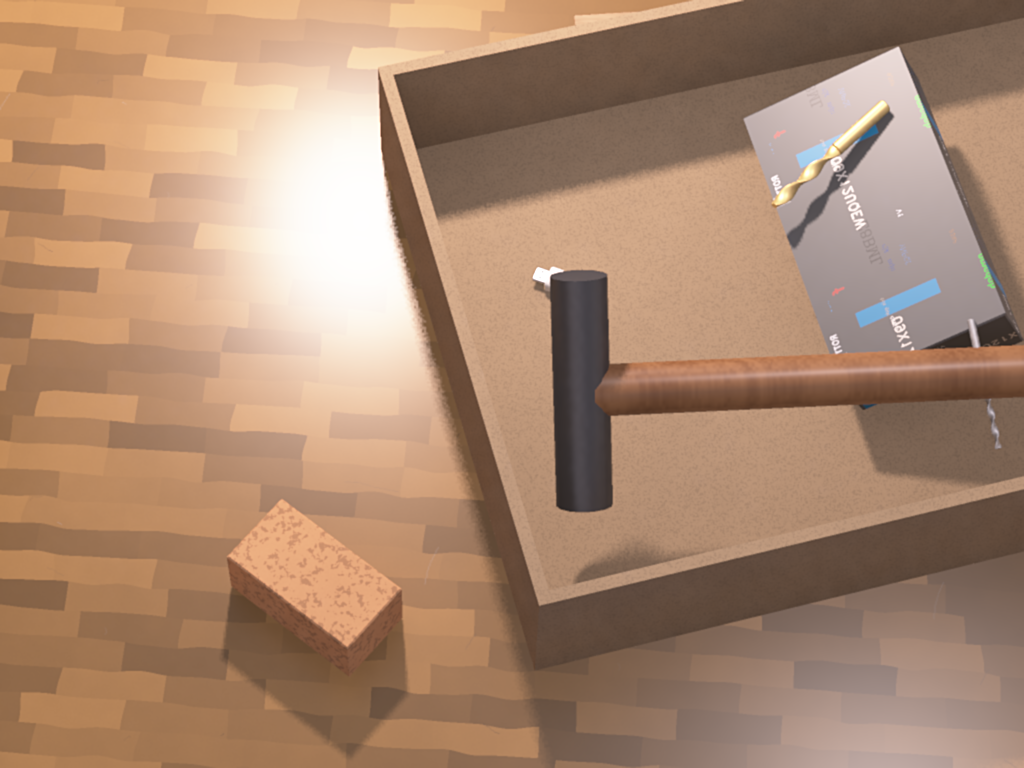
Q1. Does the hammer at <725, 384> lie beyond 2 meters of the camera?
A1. No

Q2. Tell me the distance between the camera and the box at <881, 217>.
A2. 1.44 meters

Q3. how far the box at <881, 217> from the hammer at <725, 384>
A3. 0.14 meters

